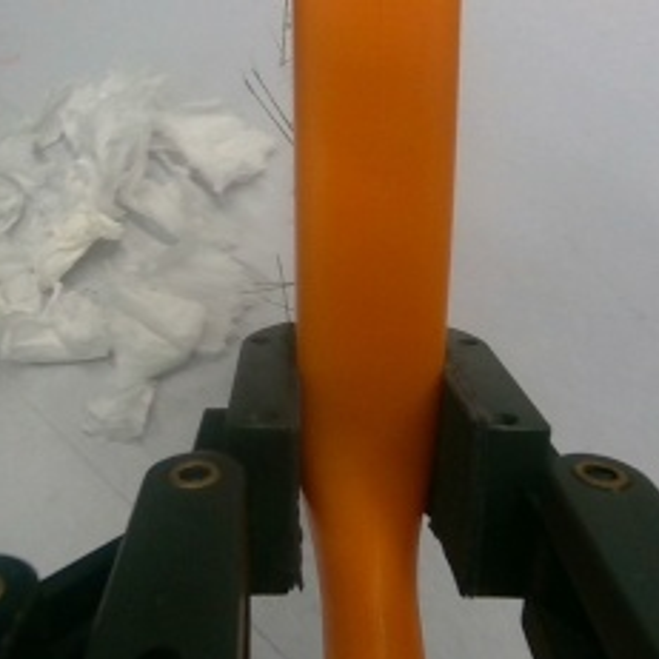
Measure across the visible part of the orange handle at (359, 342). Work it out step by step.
Actual span ≈ 2.1 cm
Endpoints: (298, 342), (443, 342)
Span in the image = 443 - 298 = 145 px
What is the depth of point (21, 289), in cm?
24.1
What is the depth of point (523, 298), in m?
0.224
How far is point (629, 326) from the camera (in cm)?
21.5
